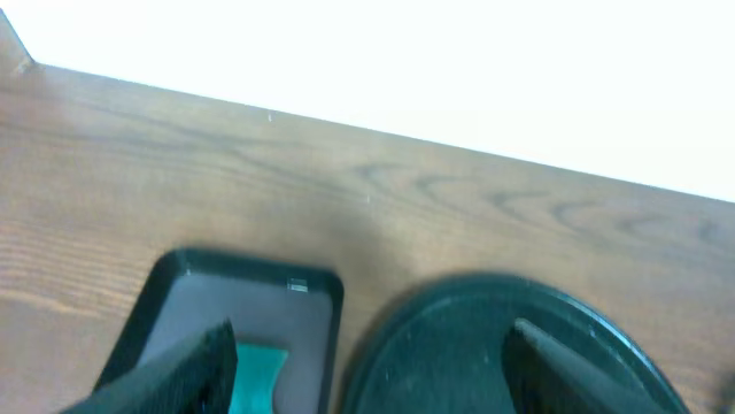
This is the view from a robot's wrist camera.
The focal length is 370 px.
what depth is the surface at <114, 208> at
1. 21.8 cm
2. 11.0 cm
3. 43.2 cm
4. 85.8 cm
3.
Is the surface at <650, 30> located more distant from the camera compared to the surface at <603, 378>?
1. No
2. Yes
2.
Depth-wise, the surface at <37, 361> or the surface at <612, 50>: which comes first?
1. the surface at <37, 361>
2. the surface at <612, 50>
1.
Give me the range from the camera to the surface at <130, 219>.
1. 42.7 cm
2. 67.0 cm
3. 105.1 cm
1.
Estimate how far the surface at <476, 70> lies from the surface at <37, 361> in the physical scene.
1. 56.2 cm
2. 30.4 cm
1.
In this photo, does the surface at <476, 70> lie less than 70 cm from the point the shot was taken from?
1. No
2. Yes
2.
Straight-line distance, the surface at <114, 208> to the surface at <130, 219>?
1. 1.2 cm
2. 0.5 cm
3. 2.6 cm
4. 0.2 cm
3.
